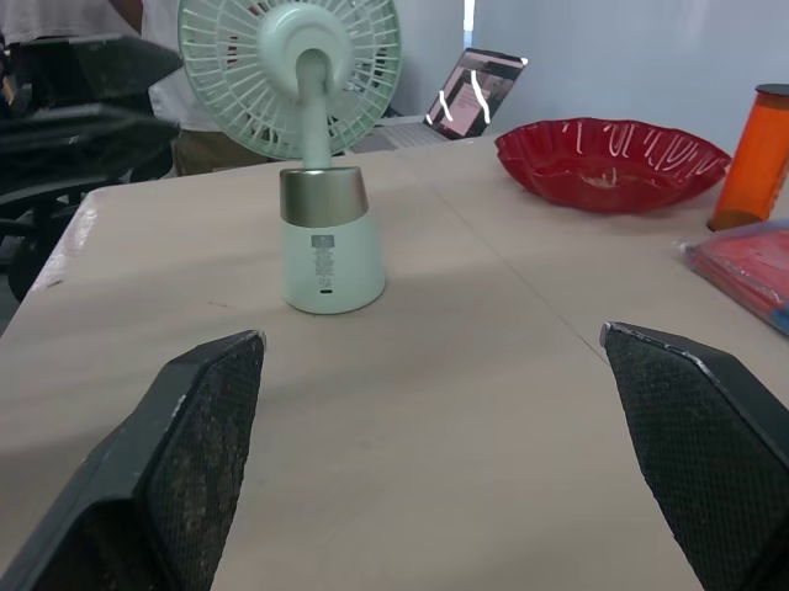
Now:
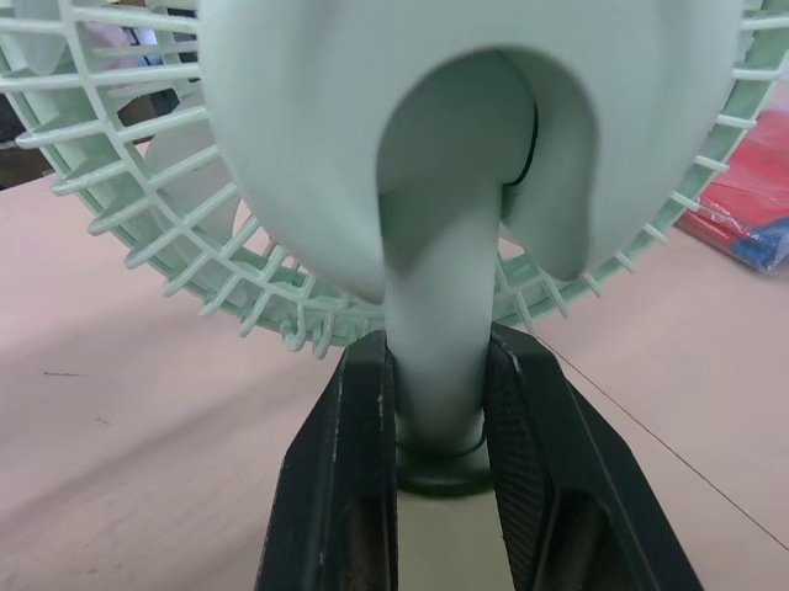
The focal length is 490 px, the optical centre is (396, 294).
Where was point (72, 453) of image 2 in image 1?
hidden
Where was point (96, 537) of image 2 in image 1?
hidden
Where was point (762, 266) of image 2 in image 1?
out of view
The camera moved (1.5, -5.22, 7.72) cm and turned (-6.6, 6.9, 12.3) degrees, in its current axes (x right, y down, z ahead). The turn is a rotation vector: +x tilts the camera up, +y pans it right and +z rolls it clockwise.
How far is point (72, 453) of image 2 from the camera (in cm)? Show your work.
Match in image 1: hidden, so can't triangulate
Depth by eye ≈ 24.0 cm
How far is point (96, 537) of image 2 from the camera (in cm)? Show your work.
Match in image 1: hidden, so can't triangulate
Depth by eye ≈ 20.6 cm
